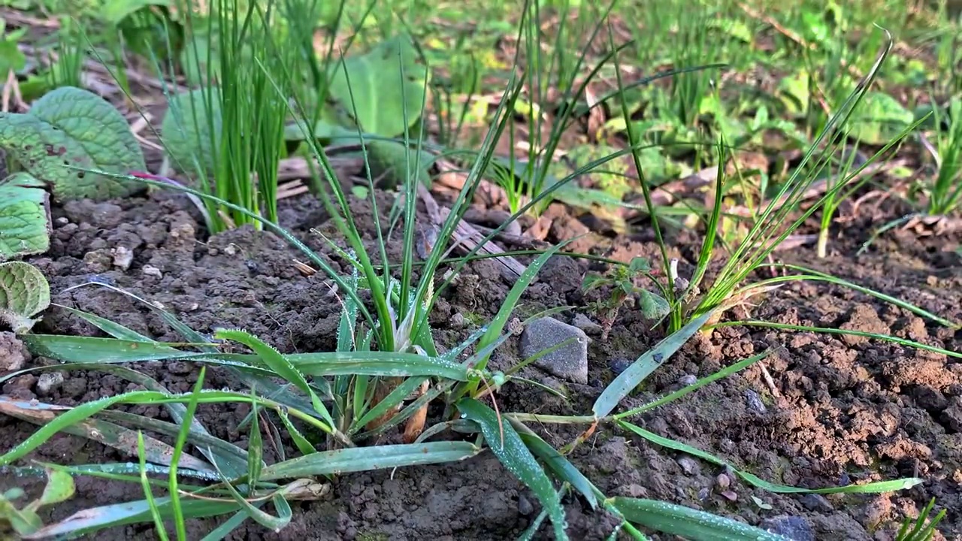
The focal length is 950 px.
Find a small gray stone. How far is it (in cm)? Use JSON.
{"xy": [560, 356], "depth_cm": 38.8}
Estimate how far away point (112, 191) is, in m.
0.488
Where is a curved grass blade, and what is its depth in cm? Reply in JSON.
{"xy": [299, 361], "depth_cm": 33.3}
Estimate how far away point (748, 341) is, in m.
0.414
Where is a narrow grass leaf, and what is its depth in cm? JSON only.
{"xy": [768, 485], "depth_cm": 34.3}
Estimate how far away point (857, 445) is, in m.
0.370
